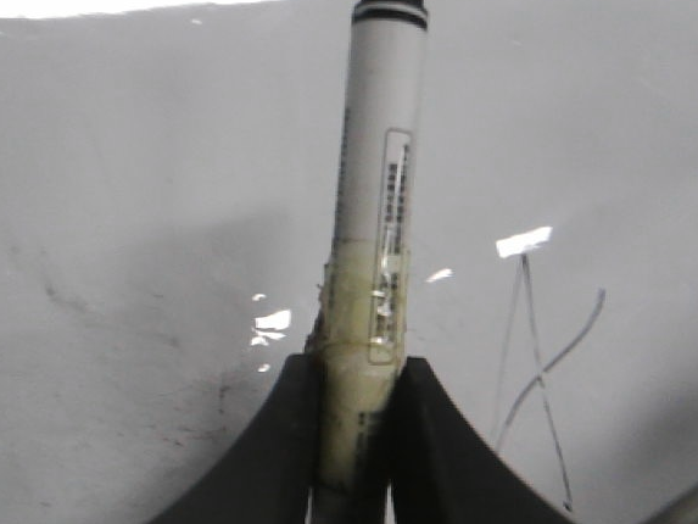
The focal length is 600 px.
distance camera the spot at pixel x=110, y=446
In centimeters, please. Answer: 16.2
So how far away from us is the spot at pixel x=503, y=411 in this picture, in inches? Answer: 8.7
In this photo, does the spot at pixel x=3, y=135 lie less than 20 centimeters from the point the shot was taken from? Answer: yes
